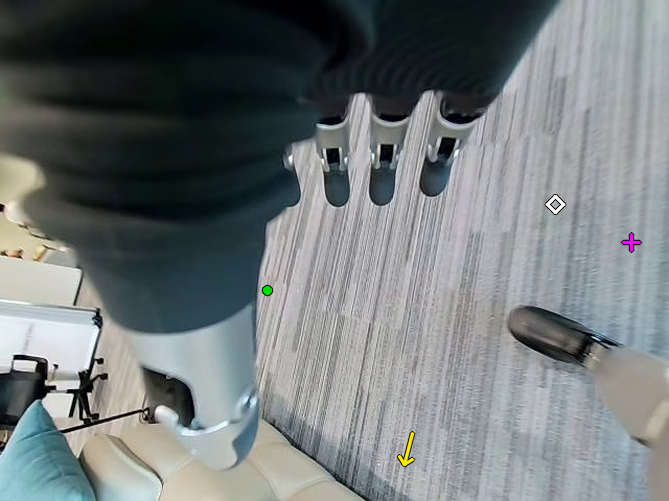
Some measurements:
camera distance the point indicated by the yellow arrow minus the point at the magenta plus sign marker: 7.1 inches
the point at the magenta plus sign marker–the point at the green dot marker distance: 37.0 inches
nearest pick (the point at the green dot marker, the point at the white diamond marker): the point at the white diamond marker
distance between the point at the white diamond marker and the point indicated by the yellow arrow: 22.7 inches
